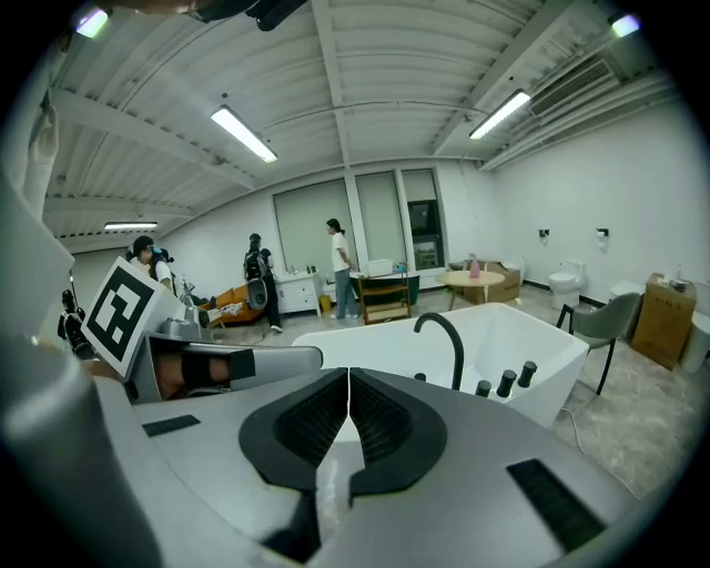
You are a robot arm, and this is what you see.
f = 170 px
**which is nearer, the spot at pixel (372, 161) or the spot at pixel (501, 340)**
The spot at pixel (501, 340)

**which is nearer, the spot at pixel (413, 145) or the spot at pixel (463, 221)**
The spot at pixel (413, 145)

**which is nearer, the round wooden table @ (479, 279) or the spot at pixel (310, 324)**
The round wooden table @ (479, 279)

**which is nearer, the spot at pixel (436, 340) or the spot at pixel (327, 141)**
The spot at pixel (436, 340)

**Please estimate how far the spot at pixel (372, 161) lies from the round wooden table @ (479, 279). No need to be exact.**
2.7 metres

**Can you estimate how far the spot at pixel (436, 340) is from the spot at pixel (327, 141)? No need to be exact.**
3.0 metres

